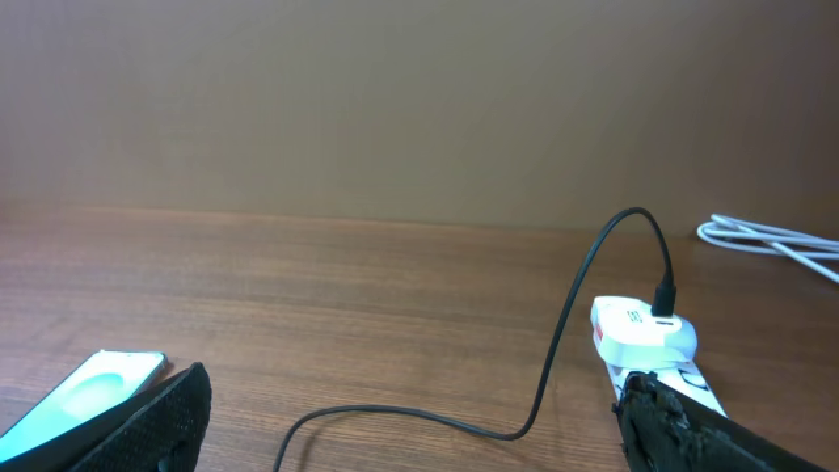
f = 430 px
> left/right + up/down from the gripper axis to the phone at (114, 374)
248 mm to the left, 176 mm down.
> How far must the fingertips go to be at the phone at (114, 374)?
360 mm.
